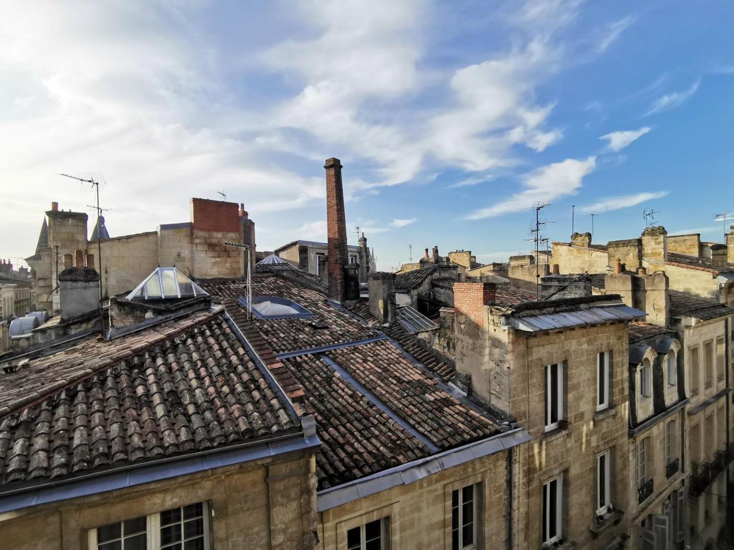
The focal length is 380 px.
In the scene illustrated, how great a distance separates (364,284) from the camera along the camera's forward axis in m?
20.0

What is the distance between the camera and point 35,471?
381cm

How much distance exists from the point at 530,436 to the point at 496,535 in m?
2.17

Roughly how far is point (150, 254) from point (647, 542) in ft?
73.1

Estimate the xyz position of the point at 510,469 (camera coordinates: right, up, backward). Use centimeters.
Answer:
(315, -425, -820)

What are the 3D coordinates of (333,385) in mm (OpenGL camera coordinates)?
(-786, -2609, -8828)

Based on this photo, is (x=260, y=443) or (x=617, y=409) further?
(x=617, y=409)

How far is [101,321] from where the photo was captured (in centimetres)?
1161

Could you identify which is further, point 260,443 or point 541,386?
point 541,386

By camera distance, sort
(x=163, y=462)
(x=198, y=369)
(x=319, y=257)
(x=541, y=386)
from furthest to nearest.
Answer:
(x=319, y=257)
(x=541, y=386)
(x=198, y=369)
(x=163, y=462)

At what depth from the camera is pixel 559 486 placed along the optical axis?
9.56 metres

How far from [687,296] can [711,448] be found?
6953mm

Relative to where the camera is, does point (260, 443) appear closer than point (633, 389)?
Yes

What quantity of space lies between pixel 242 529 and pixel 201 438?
1400 mm

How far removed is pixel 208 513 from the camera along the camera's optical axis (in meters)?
4.84

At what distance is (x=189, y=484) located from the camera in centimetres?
462

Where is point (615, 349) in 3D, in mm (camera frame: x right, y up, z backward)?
(7223, -2151, -10883)

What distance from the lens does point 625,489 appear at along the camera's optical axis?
36.4 feet

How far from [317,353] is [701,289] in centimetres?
1933

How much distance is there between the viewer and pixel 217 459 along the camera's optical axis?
457cm

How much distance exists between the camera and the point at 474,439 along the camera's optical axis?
775cm

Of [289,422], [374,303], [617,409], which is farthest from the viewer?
[374,303]

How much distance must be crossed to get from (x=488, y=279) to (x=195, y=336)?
2078 centimetres
